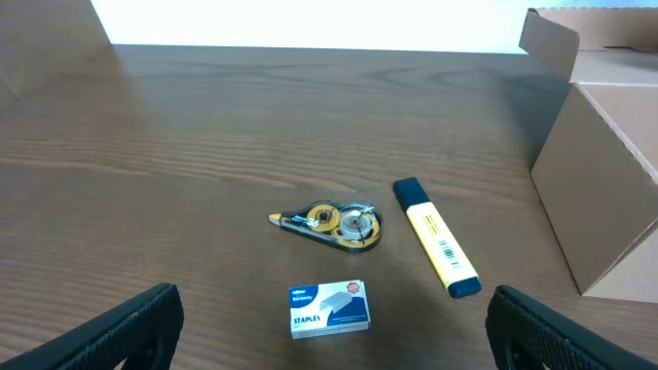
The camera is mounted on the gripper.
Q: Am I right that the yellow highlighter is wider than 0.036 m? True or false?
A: False.
